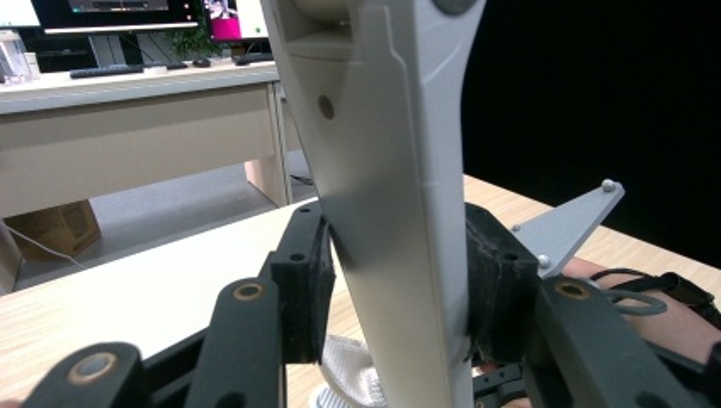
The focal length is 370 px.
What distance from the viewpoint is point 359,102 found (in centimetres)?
6.1

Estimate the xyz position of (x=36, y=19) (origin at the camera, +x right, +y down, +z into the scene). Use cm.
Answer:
(-128.4, -73.4, 145.7)

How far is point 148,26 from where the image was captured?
1659 mm

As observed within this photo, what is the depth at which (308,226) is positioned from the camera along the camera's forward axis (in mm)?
91

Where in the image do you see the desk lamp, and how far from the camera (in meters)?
(400, 196), 0.065 meters

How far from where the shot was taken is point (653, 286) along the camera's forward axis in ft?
0.59

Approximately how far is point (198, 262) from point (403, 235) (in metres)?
0.47

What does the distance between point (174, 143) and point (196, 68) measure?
1.111 ft

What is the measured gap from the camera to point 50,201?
4.533ft

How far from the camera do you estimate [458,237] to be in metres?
0.07

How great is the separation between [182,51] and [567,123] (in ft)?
11.91

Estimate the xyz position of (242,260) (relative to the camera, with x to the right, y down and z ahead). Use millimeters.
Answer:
(-155, 74, 485)

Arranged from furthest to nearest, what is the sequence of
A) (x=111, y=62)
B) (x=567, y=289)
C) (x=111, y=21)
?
(x=111, y=62) → (x=111, y=21) → (x=567, y=289)

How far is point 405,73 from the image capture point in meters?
0.05

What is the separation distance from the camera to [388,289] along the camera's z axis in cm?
8.7

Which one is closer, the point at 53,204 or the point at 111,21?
the point at 53,204

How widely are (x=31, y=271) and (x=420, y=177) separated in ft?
6.84

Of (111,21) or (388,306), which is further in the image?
(111,21)
